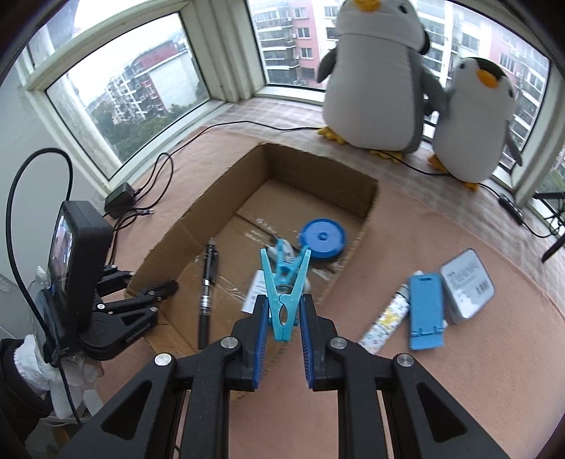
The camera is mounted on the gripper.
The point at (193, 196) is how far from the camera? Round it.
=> Approx. 13 inches.
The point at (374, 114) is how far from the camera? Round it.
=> Approx. 10 inches.
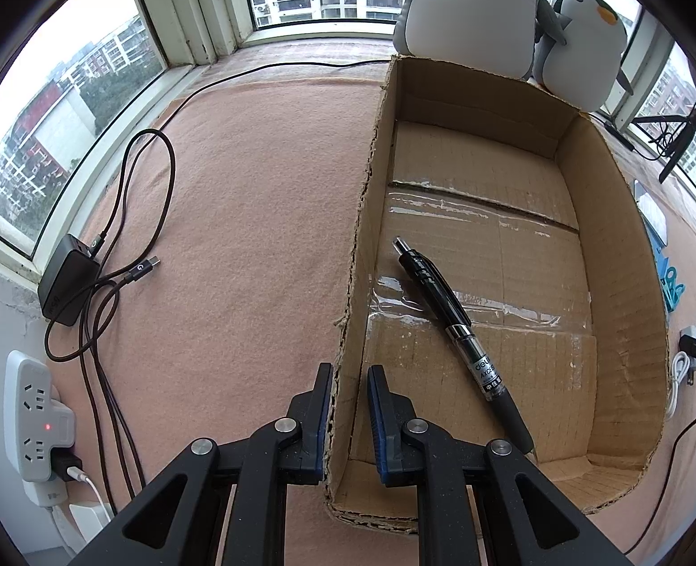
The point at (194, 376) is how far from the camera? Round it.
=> Approx. 5 inches.
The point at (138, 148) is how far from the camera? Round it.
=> Approx. 9 inches.
